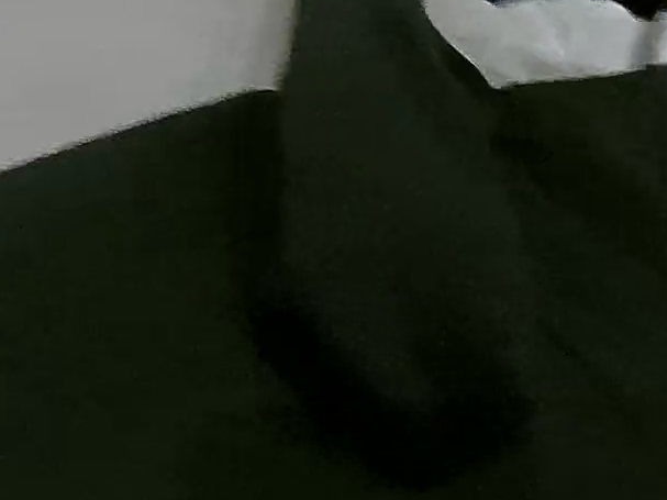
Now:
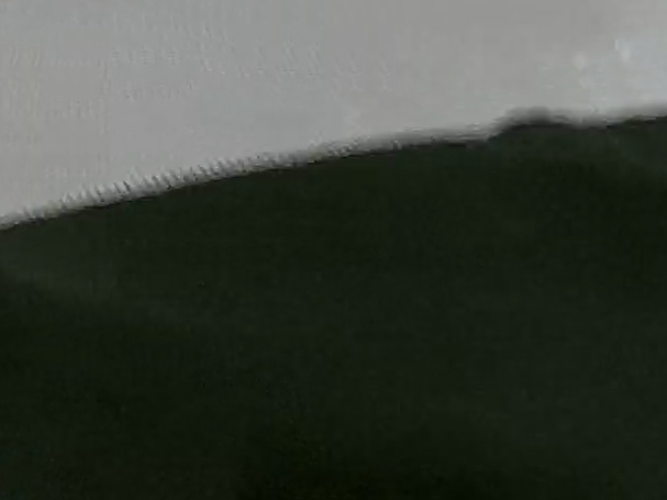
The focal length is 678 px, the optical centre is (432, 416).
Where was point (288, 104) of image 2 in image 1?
[71, 118]
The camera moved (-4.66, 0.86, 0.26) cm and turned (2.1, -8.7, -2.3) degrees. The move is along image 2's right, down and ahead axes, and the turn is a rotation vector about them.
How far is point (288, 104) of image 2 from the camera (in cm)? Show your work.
Same point in image 1: (71, 118)
Lens distortion: too large to triangulate
Estimated depth ≈ 24.5 cm
